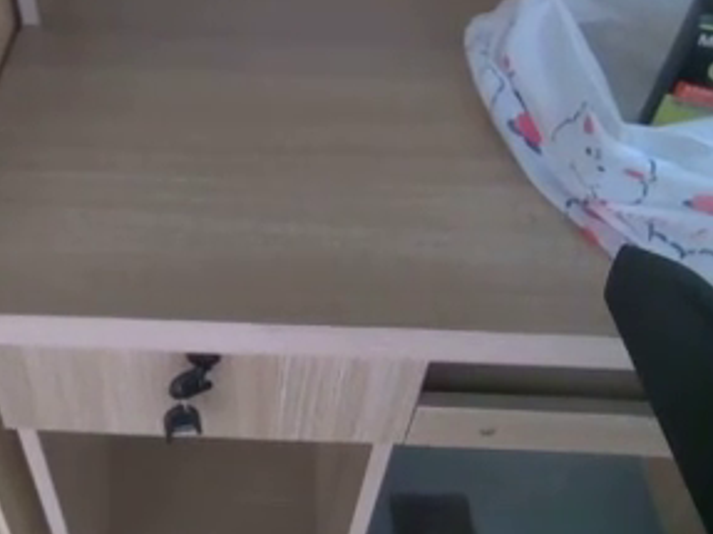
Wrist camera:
1. Depth reading at the key at <190, 388>?
around 19.6 in
2. Depth reading at the point at <115, 190>?
around 21.1 in
3. Depth reading at the point at <567, 167>?
around 21.6 in
4. Depth reading at the point at <396, 142>?
around 24.0 in
5. Depth reading at the point at <406, 142>?
around 24.0 in
6. Depth reading at the point at <1, 284>?
around 18.3 in
